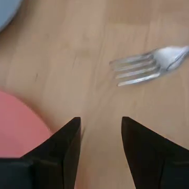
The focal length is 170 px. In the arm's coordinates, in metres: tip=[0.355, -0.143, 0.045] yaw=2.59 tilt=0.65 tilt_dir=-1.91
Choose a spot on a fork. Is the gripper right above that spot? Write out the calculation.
Fork: pixel (161, 59)
Going straight down, the gripper lands at: (103, 132)
Offset right in the image ≈ 0.055 m
Offset up in the image ≈ 0.065 m
Image right, in the arm's axes = (cos(yaw), sin(yaw)) = (cos(2.59), sin(2.59)) = (-0.852, 0.524)
Image up, in the arm's axes = (-sin(yaw), cos(yaw)) = (-0.524, -0.852)
Move = offset right × image right + offset up × image up = 0.055 × (-0.852, 0.524) + 0.065 × (-0.524, -0.852) = (-0.081, -0.027) m
New position = tip + move = (0.355, -0.143) + (-0.081, -0.027) = (0.274, -0.170) m
Distance to move = √((-0.081)² + (-0.027)²) = 0.085 m
Lined up (within 0.02 m)? 0.085 ≥ 0.02, so no
